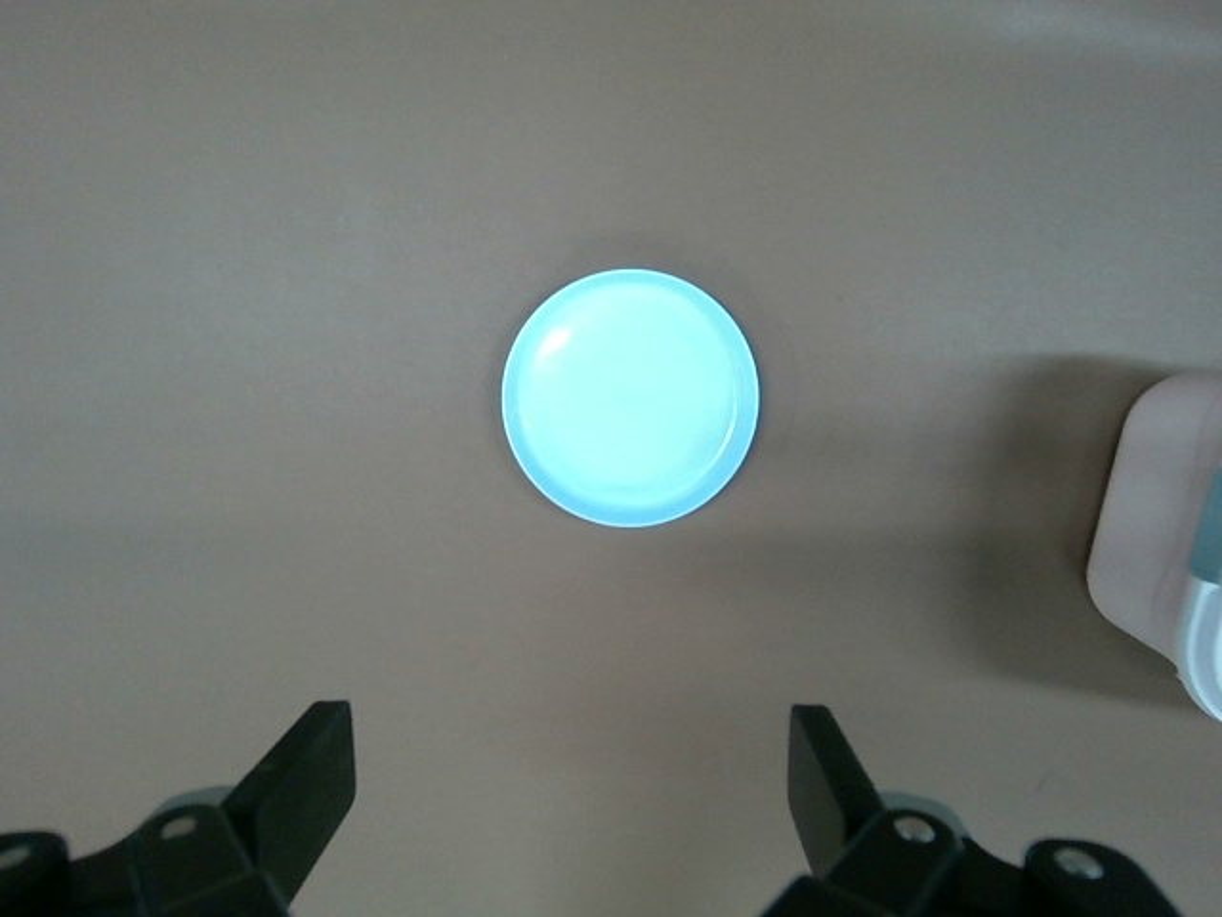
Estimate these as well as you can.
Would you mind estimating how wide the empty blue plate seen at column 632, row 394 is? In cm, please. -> ~19 cm
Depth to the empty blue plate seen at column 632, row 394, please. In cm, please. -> ~54 cm
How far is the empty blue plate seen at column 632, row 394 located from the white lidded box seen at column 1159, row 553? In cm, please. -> ~36 cm
